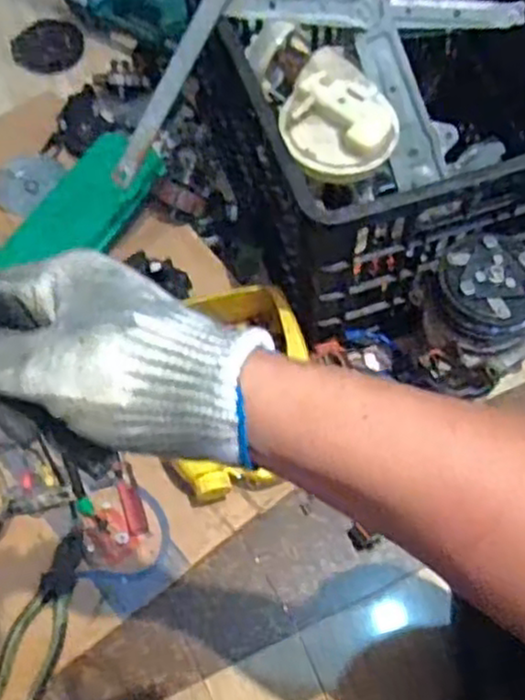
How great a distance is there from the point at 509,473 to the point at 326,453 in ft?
0.232

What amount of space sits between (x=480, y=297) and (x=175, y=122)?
0.552 metres

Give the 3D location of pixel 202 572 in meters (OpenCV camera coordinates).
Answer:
(-0.068, 0.254, 0.812)

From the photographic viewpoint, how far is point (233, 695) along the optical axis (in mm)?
754

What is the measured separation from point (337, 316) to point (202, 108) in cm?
41.3

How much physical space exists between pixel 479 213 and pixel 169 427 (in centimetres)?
57.4

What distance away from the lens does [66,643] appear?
30.34 inches

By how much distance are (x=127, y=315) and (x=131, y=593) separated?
594 millimetres

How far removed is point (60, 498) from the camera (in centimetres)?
83.9

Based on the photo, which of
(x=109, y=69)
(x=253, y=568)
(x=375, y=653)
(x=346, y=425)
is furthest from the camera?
(x=109, y=69)

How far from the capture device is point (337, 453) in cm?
28.1

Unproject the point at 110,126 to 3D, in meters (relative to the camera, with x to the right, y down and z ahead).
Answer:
(-0.213, -0.309, 1.114)

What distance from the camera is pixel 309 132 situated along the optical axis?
0.774 meters

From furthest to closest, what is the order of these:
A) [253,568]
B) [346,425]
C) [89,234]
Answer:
1. [89,234]
2. [253,568]
3. [346,425]

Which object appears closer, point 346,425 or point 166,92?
point 346,425

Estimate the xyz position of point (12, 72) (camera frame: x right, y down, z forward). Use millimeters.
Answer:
(-363, -397, 1173)

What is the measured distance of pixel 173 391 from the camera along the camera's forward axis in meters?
0.282

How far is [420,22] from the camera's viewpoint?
82.0 cm

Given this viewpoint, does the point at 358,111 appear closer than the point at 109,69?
Yes

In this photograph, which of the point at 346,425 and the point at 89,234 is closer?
the point at 346,425

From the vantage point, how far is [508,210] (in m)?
0.778

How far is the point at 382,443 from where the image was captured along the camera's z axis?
0.278 metres

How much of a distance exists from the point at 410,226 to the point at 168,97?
0.982ft
